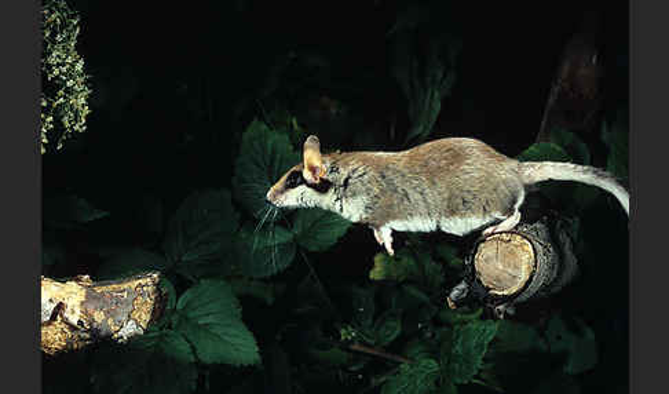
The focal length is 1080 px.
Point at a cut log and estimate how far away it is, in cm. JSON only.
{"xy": [516, 266], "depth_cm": 54.3}
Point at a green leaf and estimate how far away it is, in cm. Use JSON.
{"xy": [260, 166], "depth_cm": 58.7}
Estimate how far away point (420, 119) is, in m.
0.589
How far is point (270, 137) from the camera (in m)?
0.587
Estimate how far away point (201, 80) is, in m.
0.600
